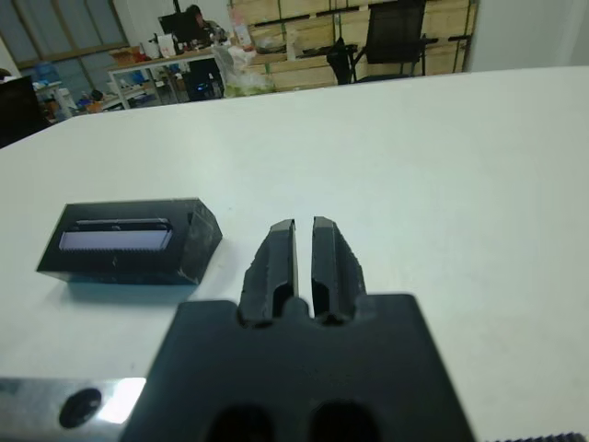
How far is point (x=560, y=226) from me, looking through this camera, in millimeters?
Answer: Roughly 178 mm
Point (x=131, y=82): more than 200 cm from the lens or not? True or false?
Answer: True
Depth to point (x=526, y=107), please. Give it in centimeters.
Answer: Roughly 35.2 cm
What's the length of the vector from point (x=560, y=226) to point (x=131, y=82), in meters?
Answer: Roughly 4.656 m
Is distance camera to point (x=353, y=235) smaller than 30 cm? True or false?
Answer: True
